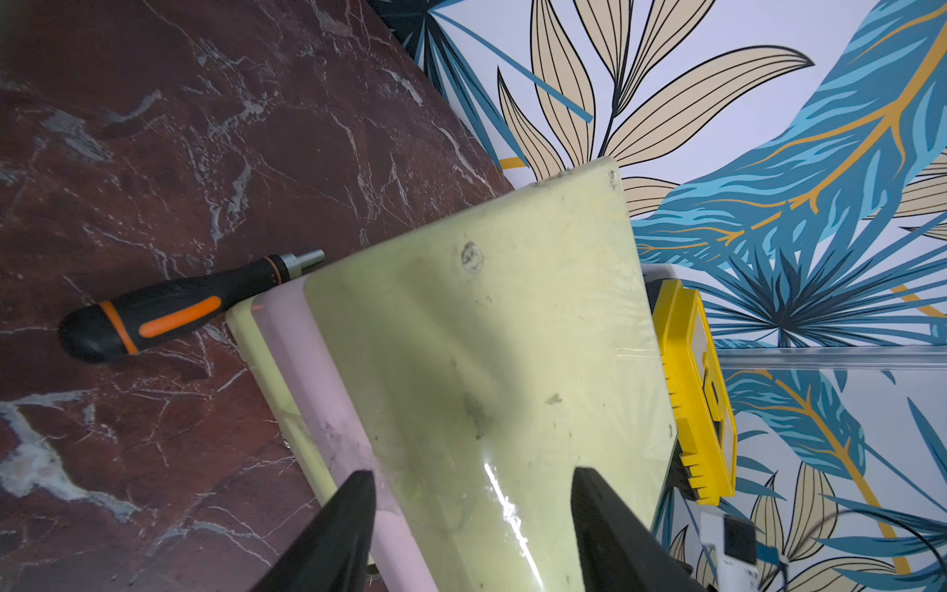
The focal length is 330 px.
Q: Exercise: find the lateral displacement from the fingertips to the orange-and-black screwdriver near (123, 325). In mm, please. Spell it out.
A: One hundred ninety-six millimetres left
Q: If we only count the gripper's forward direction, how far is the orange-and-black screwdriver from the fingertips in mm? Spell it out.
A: Ninety-six millimetres
